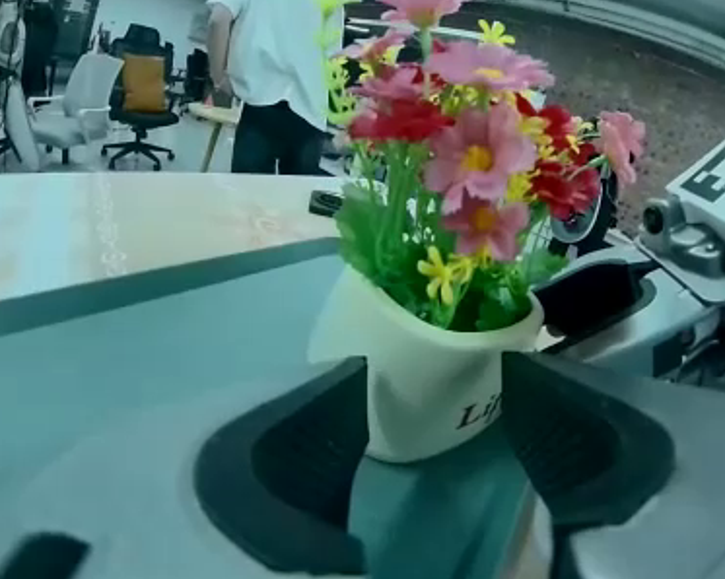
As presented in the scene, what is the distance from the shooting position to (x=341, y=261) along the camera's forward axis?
30.3 cm

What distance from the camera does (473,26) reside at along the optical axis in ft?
7.118

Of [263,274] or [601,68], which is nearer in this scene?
[263,274]

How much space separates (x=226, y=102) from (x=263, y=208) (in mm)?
1547

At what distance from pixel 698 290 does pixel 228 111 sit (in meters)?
1.824

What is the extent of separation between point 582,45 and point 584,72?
11.61 inches

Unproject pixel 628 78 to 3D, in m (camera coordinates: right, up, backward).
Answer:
(2.334, 1.799, -1.472)

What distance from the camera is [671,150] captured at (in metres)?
1.469

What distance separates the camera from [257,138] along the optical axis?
90.7 cm

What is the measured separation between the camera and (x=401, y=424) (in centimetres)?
13.1

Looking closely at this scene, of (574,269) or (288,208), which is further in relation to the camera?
(288,208)

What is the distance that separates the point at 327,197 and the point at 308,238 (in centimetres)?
12.1

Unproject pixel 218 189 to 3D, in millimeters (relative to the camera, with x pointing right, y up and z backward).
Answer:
(-194, 122, -368)

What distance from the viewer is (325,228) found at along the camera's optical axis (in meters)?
0.362

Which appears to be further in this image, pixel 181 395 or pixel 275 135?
pixel 275 135

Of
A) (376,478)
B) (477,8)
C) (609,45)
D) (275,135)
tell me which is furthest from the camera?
(477,8)

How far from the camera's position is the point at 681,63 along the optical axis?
3.592 ft

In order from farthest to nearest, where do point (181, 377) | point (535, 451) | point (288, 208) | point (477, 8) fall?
point (477, 8), point (288, 208), point (181, 377), point (535, 451)

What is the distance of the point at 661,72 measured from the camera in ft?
4.113

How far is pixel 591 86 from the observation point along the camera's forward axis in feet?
5.623

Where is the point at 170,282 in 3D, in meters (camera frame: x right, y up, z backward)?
(-0.138, 0.000, -0.205)

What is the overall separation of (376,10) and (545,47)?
2.376 metres

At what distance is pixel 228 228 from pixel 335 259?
0.116 m
